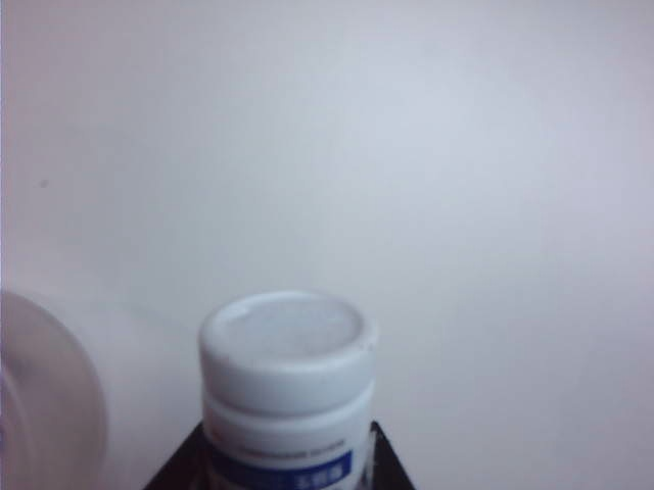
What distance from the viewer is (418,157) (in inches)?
9.82

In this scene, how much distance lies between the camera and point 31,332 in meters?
0.25

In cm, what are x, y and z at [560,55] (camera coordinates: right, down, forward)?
(12.2, -10.1, 25.1)

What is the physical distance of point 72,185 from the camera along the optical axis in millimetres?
248

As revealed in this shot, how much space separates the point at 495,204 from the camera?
0.818 feet

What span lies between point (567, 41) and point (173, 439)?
0.30 metres

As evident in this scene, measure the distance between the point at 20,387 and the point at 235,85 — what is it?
0.644 ft

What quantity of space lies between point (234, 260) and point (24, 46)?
0.16 m

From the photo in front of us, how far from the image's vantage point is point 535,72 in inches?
9.88

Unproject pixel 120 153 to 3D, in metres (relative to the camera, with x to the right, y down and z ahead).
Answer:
(-0.113, -0.048, 0.248)

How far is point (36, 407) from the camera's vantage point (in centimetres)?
24.5

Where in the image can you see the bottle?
[287, 357]

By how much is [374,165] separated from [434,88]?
0.05m

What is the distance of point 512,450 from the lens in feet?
0.81

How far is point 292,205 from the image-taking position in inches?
9.78
